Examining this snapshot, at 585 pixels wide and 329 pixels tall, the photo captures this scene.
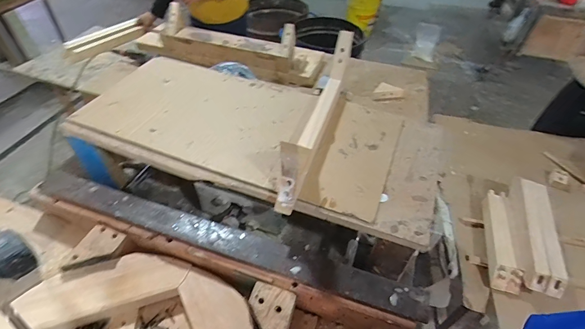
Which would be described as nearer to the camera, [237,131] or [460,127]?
[237,131]

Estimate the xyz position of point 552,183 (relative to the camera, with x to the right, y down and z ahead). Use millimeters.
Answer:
(785, 57, 974)

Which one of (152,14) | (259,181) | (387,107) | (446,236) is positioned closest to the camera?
(259,181)

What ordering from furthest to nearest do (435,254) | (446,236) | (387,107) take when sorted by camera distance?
(435,254)
(387,107)
(446,236)

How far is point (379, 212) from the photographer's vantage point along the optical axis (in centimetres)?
57.5

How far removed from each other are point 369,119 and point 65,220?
0.715m

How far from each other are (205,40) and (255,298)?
3.695 ft

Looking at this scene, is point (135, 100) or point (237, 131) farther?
point (135, 100)

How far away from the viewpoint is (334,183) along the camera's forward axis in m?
0.612

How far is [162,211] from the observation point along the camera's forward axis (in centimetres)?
65.8

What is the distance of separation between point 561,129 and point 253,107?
1.086 m

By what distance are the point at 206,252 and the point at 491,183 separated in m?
0.882

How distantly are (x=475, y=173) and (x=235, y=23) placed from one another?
1.341m

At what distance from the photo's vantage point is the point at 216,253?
23.28 inches

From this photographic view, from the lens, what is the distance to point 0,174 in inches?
76.00

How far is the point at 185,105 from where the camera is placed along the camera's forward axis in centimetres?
79.0

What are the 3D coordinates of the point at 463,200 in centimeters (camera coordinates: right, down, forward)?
(51.1, 10.7, 96.3)

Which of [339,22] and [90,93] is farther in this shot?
[339,22]

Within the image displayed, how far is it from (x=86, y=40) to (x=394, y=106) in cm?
168.7

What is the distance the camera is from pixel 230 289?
584mm

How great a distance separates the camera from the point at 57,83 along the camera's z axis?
5.180 ft

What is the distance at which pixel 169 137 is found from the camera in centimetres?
70.8

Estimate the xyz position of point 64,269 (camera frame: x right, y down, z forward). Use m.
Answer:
(-0.415, 0.191, 0.589)
